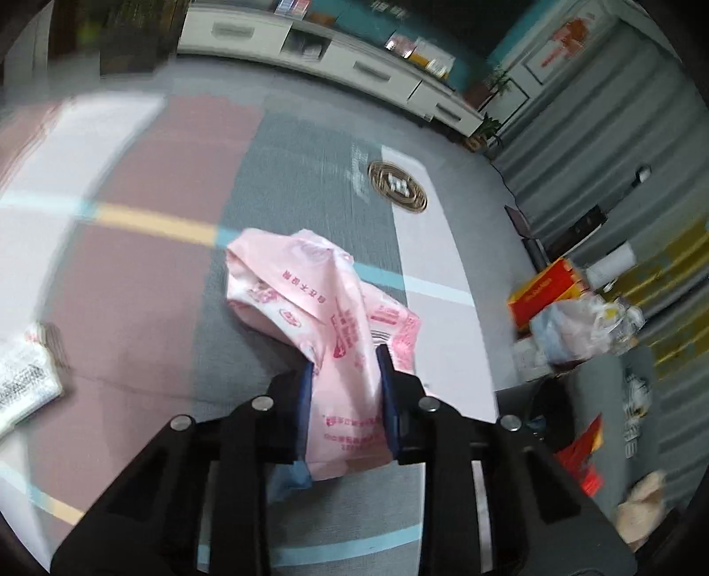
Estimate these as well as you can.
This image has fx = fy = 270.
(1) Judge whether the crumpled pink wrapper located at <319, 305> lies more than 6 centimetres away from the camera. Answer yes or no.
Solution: yes
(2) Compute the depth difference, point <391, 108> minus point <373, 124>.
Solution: 22.5 centimetres
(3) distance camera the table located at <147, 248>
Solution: 14.5 centimetres
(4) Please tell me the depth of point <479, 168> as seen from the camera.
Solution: 181.4 centimetres
